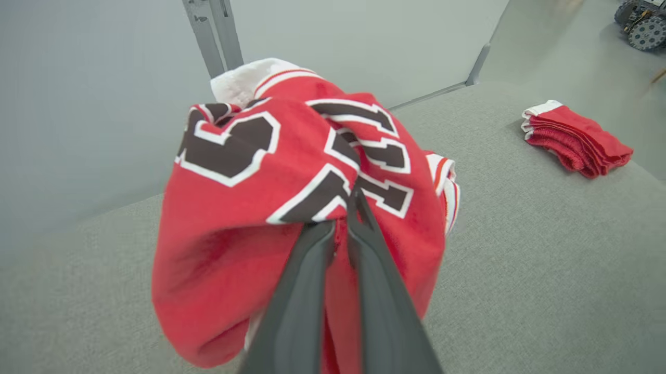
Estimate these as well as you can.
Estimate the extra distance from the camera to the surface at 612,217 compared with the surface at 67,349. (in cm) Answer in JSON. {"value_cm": 12.7}
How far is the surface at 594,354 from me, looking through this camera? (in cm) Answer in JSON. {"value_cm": 25.8}
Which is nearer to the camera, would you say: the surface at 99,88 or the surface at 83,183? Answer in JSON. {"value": "surface at 99,88"}
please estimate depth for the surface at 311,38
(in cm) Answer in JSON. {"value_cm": 60.3}
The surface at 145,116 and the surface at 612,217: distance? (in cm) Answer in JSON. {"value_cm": 85.9}
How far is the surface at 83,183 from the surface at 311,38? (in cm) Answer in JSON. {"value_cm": 62.5}
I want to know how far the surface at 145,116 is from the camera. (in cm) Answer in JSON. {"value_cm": 53.4}
